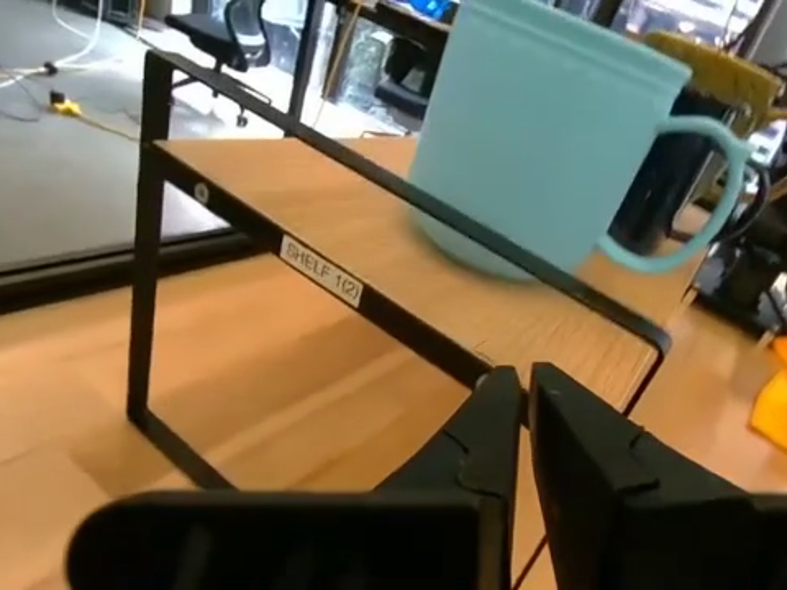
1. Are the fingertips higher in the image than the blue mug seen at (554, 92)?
no
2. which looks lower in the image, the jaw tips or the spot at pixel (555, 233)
the jaw tips
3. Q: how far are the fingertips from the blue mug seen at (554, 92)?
0.108m
